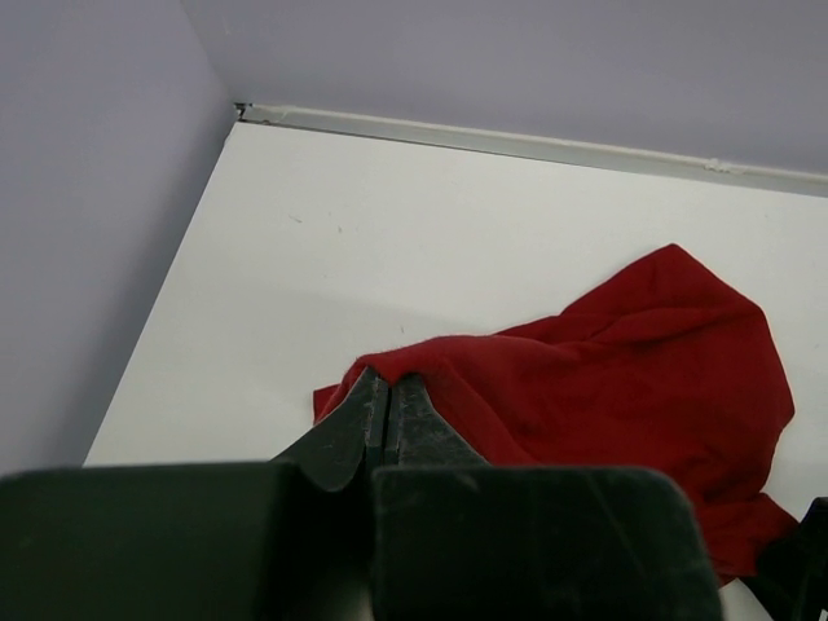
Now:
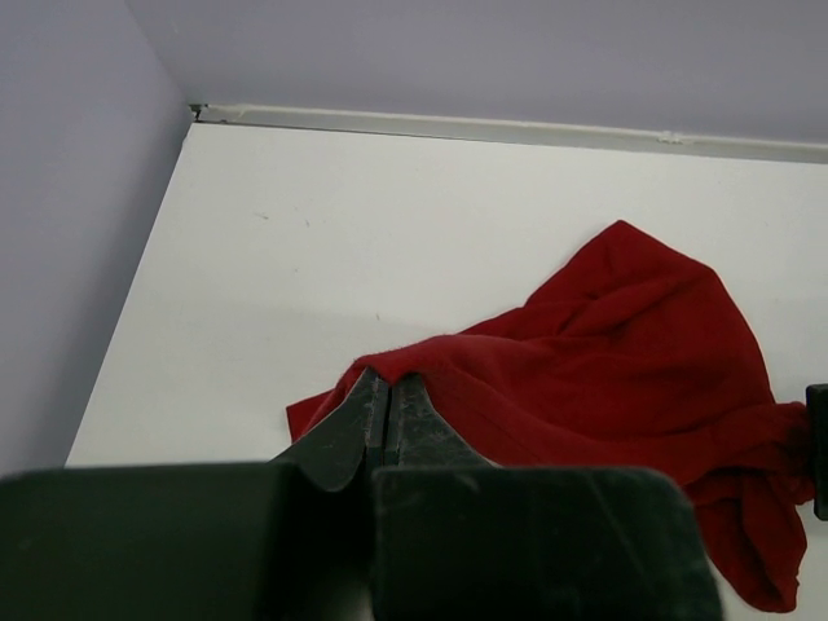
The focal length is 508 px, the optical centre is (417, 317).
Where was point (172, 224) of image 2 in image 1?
[209, 220]
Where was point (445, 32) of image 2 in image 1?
[493, 47]
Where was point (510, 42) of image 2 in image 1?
[558, 60]
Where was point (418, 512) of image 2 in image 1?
on the gripper
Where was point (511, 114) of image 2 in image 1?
[554, 132]
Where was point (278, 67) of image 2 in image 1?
[324, 72]
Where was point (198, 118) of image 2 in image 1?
[242, 117]
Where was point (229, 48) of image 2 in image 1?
[277, 50]
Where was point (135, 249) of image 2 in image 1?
[171, 241]
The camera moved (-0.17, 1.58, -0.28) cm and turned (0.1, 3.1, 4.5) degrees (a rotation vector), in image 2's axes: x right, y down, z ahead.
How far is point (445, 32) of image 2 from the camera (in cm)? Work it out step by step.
Match in image 1: (493, 47)
Lens distortion: small
Corrected for the turn = (493, 47) rotated by (-0.1, -3.1, -4.5) degrees = (444, 46)
Shift in y = 46 - 32 = 14 px
Pixels from centre = 46 - 317 = -271 px
Depth = (focal length * move down - pixels from centre * move ahead) / shift = (508 * 1.58 - (-271) * (-0.28)) / 14 = (802.64 - 75.88) / 14 = 726.76 / 14 = 51.9 cm
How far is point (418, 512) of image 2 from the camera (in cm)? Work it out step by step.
Match in image 1: it moves with the camera, so can't triangulate
Estimated depth ≈ 3.2 cm
